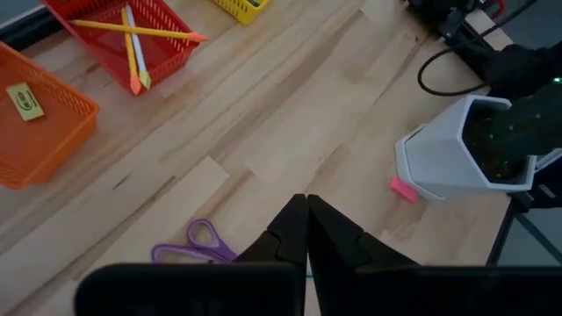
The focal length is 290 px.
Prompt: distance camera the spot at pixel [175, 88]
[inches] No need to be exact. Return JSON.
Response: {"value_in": 16}

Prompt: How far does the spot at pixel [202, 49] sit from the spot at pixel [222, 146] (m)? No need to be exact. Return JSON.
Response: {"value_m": 0.15}

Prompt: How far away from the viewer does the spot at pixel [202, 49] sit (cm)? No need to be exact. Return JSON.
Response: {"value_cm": 43}

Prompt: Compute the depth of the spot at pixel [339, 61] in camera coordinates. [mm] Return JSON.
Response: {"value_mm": 506}

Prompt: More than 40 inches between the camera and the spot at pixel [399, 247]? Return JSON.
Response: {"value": false}

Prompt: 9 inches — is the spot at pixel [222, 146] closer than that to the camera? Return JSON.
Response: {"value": false}

